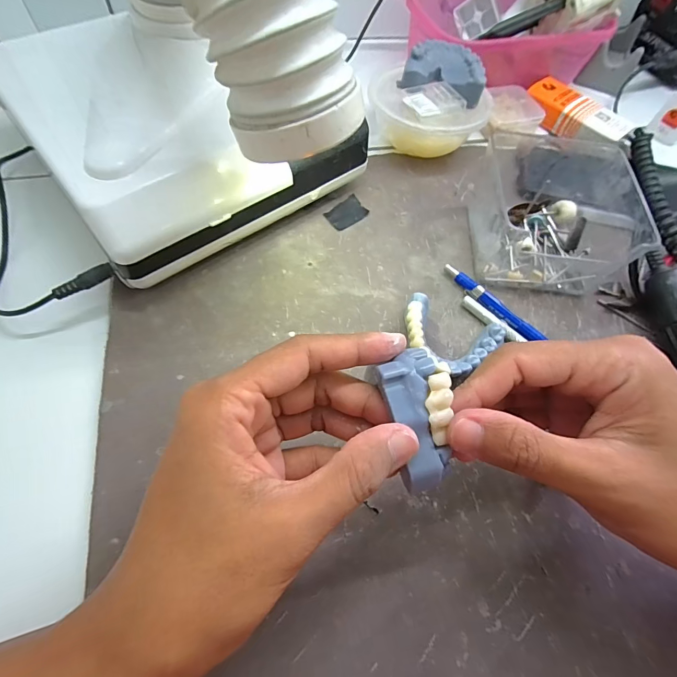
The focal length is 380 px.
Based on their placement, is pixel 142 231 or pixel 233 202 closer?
pixel 142 231

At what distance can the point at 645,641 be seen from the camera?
0.188 m

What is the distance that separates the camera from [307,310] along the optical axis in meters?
0.261

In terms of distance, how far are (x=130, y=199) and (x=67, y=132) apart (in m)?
0.060

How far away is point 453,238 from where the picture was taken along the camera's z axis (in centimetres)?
30.2

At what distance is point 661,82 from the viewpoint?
426 mm

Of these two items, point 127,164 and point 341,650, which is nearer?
point 341,650

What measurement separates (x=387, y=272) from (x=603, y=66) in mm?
369

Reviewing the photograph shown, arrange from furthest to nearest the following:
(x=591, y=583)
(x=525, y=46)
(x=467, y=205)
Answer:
1. (x=525, y=46)
2. (x=467, y=205)
3. (x=591, y=583)

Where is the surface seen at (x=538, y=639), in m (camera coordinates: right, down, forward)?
(0.096, 0.145, 0.185)

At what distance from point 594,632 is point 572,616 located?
11 millimetres

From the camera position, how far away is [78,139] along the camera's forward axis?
217 millimetres

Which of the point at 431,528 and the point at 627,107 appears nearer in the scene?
the point at 431,528

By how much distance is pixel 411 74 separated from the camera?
0.311m

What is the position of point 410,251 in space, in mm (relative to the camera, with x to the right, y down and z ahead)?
(55, -67, 293)

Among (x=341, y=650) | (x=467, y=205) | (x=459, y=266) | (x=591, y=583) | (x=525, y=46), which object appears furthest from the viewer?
(x=525, y=46)

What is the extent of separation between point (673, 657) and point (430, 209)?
0.997ft

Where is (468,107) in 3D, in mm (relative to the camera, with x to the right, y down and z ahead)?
(107, -189, 314)

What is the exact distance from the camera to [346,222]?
300 mm

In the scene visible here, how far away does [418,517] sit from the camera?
20.6 centimetres

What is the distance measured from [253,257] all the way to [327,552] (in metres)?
0.195

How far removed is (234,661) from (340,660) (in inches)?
1.87

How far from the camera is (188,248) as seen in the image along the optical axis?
0.781 feet
